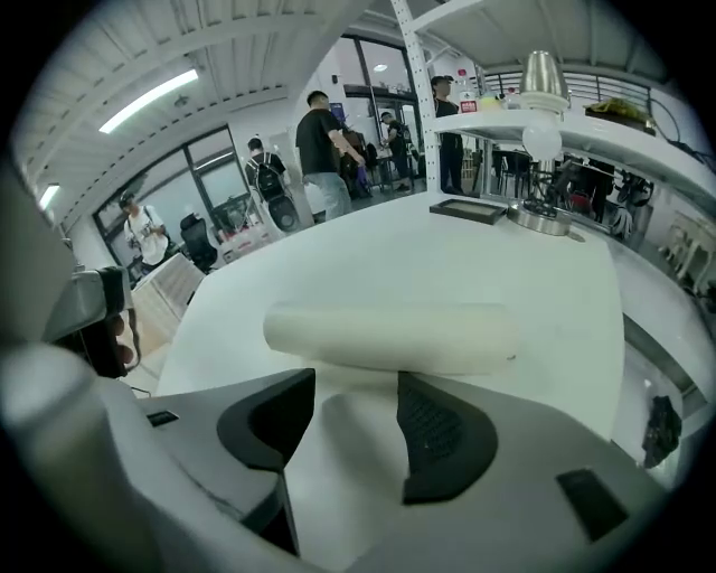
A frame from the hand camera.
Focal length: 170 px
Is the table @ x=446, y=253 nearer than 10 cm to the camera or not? No
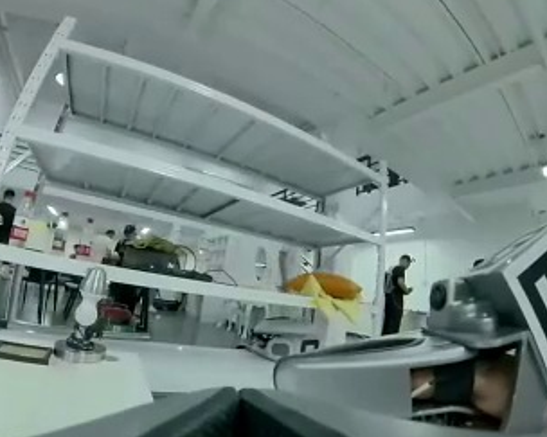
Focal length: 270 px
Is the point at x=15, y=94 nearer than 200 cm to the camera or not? No
